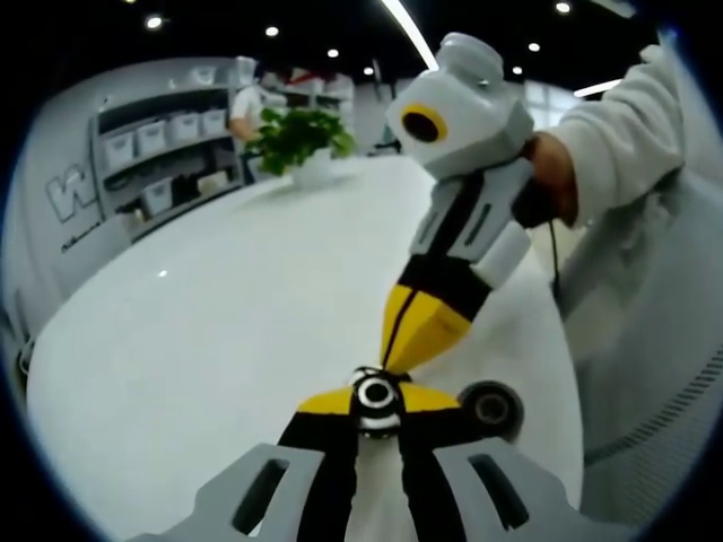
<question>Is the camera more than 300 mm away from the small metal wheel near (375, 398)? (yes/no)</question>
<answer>No</answer>
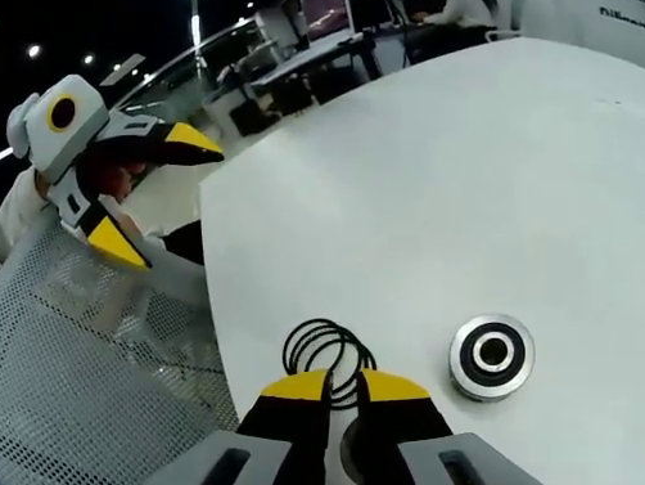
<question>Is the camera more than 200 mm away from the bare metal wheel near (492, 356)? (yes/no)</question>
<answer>No</answer>
